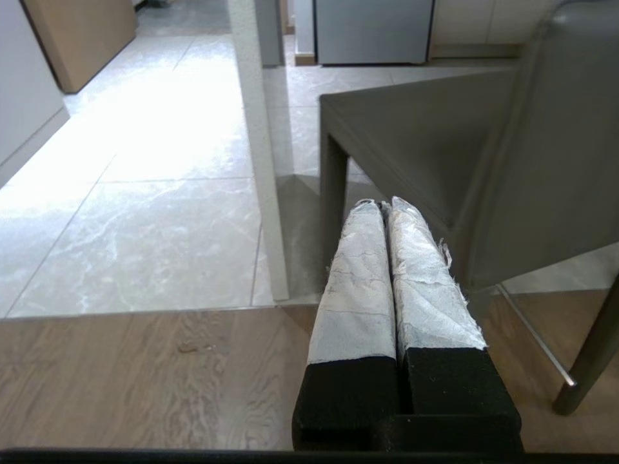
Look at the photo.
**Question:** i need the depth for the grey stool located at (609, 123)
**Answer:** 30.6 centimeters

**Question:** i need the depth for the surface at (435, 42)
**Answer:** 237.7 centimeters

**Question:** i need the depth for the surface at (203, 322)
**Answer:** 107.2 centimeters

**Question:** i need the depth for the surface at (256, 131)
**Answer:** 78.9 centimeters

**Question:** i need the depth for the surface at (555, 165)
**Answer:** 31.5 centimeters

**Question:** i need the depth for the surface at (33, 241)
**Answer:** 133.2 centimeters

